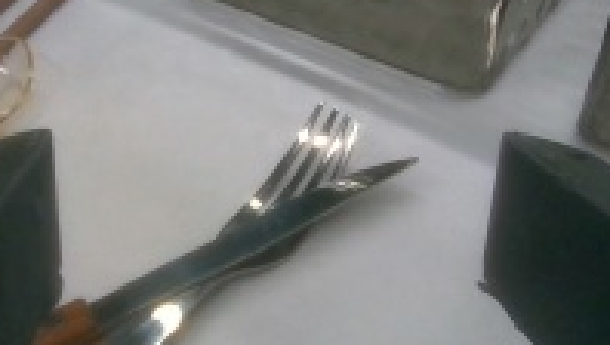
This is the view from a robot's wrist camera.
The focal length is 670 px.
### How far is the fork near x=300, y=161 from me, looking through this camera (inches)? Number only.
9.1

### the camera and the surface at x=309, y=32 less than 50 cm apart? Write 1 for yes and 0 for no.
1

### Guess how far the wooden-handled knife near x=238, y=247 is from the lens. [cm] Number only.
20.1

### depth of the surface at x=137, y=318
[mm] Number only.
188

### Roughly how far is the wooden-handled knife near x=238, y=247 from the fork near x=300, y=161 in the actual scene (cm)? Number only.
4.4

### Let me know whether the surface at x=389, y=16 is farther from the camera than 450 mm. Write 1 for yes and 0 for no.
0

